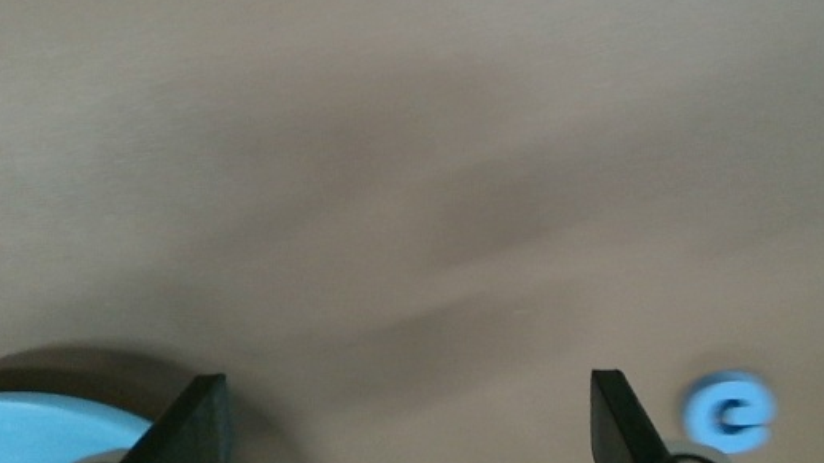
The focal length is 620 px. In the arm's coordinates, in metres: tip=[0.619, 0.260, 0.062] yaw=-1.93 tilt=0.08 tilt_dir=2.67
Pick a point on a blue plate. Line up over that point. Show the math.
Blue plate: pixel (18, 460)
Where the gripper would land: (421, 283)
Offset right in the image ≈ -0.157 m
Offset up in the image ≈ -0.068 m
Image right, in the arm's axes = (cos(yaw), sin(yaw)) = (cos(-1.93), sin(-1.93)) = (-0.352, -0.936)
Image up, in the arm's axes = (-sin(yaw), cos(yaw)) = (0.936, -0.352)
Move = offset right × image right + offset up × image up = -0.157 × (-0.352, -0.936) + (-0.068) × (0.936, -0.352) = (-0.008, 0.171) m
New position = tip + move = (0.619, 0.260) + (-0.008, 0.171) = (0.611, 0.431) m
Distance to move = √((-0.008)² + 0.171²) = 0.171 m
Lined up already (within 0.02 m)? 0.171 ≥ 0.02, so no
